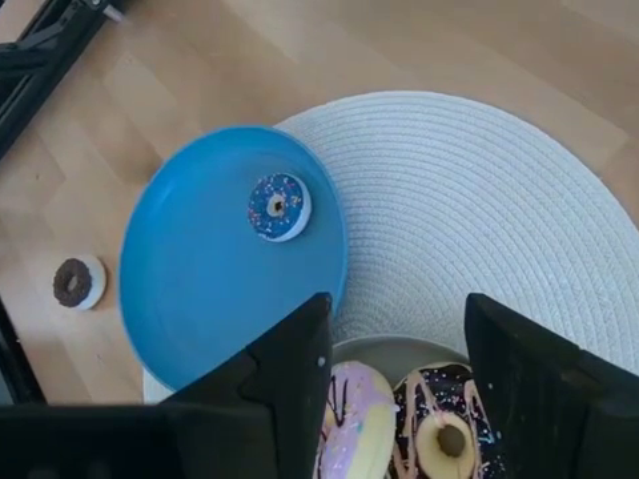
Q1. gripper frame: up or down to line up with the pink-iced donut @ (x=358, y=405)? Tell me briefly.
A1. The gripper should go down.

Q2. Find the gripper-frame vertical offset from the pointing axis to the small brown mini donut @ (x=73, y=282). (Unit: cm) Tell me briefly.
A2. It's 12 cm down.

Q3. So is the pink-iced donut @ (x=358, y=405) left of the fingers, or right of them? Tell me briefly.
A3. The answer is left.

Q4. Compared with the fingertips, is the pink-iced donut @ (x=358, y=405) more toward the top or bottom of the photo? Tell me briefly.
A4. The pink-iced donut @ (x=358, y=405) is nearer the bottom of the photo than the fingertips.

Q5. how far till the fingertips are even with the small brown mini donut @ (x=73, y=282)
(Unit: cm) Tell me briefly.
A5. It's 26 cm.

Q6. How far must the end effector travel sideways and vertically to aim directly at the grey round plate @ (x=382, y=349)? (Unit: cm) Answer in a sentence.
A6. Move 0 cm to the left and 11 cm down to align with the grey round plate @ (x=382, y=349).

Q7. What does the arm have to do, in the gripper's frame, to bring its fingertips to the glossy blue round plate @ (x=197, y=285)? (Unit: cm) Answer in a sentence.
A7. Go 15 cm to the left, 10 cm down and 21 cm forward.

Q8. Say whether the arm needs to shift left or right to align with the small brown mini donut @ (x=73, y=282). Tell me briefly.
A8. From what I can see, left.

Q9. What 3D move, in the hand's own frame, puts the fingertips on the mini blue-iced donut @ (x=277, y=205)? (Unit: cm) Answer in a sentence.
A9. Go 8 cm to the left, 3 cm down and 20 cm forward.

